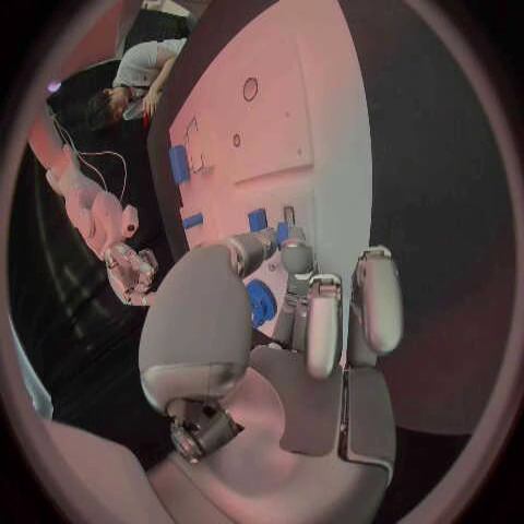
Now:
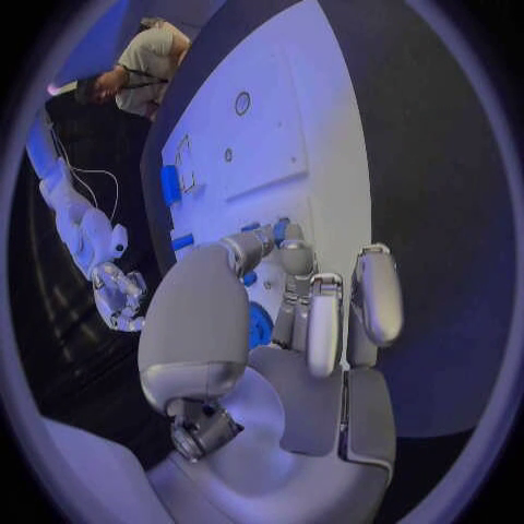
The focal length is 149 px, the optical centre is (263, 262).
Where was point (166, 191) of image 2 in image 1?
[175, 171]
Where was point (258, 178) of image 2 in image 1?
[265, 166]
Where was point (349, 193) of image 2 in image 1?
[352, 190]
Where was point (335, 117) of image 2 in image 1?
[343, 111]
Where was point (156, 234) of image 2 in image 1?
[165, 210]
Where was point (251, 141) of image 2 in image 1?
[259, 129]
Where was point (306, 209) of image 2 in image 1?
[310, 200]
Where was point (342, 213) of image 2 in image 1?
[344, 208]
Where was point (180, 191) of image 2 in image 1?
[189, 171]
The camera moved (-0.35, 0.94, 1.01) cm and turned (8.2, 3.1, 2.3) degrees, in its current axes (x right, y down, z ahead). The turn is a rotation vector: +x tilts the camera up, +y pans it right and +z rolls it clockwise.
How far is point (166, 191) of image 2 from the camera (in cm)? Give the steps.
Match in image 1: (175, 171)
Lens distortion: too large to triangulate
Depth by eye ≈ 23.4 cm
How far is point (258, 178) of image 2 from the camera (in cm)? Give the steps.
Match in image 1: (265, 166)
Lens distortion: too large to triangulate
Depth by eye ≈ 13.9 cm
